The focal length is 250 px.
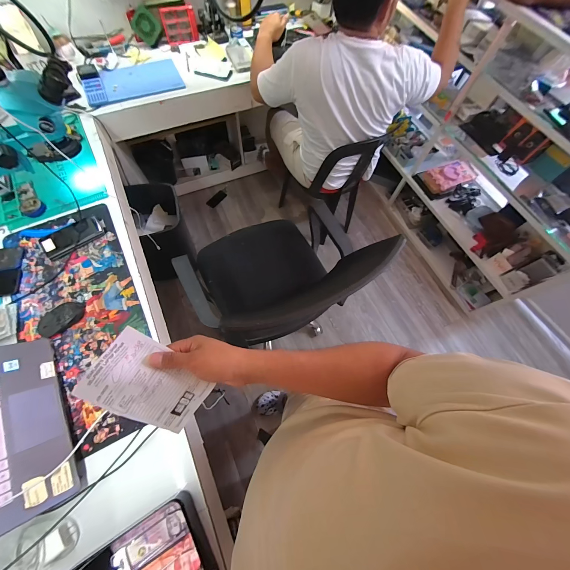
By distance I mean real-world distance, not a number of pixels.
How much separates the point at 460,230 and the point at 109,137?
68.70 inches

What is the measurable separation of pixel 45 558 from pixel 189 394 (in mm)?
440

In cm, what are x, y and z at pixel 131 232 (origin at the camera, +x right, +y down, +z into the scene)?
(-50.5, -17.2, 82.5)

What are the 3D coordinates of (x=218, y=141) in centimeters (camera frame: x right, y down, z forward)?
(-44.1, -95.4, 167.2)

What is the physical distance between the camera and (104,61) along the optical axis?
1027 mm

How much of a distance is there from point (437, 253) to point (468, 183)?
432 mm

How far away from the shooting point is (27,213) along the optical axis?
766 mm

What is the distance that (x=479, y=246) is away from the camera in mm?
1335

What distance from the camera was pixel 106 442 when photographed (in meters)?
0.557

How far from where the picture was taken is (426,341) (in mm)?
1454

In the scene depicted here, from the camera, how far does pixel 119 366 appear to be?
0.337 metres

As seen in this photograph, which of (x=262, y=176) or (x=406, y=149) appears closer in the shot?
(x=406, y=149)

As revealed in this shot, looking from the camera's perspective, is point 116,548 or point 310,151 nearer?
point 116,548

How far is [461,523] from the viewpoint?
0.413 ft

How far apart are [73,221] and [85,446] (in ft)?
2.106

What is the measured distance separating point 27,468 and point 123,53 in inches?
57.44

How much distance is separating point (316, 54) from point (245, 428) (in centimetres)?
152.9

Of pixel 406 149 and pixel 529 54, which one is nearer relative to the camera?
pixel 529 54

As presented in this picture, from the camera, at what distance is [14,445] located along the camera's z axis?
485 millimetres

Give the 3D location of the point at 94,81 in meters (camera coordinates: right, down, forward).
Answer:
(-0.748, -0.802, 0.988)

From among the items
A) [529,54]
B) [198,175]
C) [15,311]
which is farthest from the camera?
[198,175]

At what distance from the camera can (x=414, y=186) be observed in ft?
4.916

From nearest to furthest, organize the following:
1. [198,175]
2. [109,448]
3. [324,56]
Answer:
[109,448]
[324,56]
[198,175]
